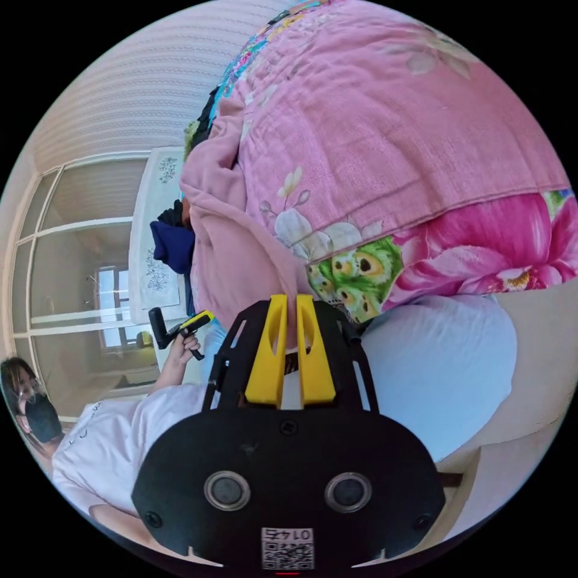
distance from camera to point x=427, y=285:
9.9 cm
sensor-to-point x=347, y=285 distance:
16.3 cm
3D dist point x=308, y=223 to point x=223, y=192:
18.2 cm
